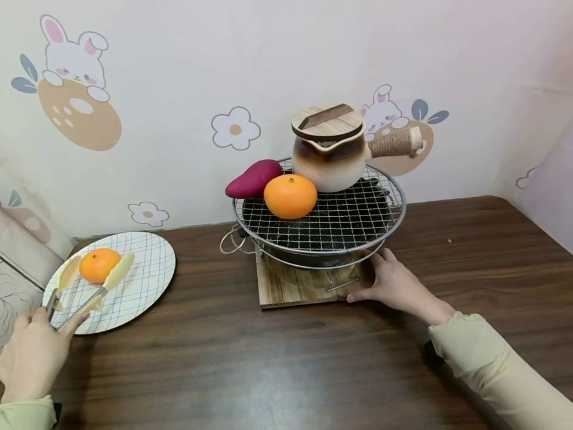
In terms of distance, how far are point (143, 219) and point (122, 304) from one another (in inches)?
8.32

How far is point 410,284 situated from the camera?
413 millimetres

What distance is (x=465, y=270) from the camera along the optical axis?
53.9 cm

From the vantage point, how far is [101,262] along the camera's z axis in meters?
0.492

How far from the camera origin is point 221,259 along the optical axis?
1.858ft

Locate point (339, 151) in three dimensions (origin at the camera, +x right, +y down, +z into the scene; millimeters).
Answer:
(75, -101, 405)

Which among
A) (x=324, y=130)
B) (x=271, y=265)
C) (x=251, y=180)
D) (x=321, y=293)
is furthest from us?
(x=271, y=265)

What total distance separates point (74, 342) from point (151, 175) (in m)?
0.368

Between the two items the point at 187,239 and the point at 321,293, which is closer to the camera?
the point at 321,293

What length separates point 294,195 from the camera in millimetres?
388

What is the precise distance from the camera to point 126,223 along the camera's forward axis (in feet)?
2.020

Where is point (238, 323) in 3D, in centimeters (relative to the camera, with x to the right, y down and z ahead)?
(-8.1, 20.2, 46.3)

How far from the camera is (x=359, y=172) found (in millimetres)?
434

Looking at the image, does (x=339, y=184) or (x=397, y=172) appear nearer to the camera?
(x=339, y=184)

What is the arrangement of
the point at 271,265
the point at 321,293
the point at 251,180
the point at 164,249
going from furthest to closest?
the point at 164,249 > the point at 271,265 > the point at 321,293 > the point at 251,180

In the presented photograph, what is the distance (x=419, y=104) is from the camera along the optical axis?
19.73 inches

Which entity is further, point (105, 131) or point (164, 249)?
point (164, 249)

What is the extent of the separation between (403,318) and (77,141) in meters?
0.641

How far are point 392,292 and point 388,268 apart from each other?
0.045m

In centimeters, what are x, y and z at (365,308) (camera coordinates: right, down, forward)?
(13.1, 17.2, 47.6)

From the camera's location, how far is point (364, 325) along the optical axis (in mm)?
458

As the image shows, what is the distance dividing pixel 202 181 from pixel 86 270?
0.959 ft

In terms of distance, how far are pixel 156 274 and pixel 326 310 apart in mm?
335
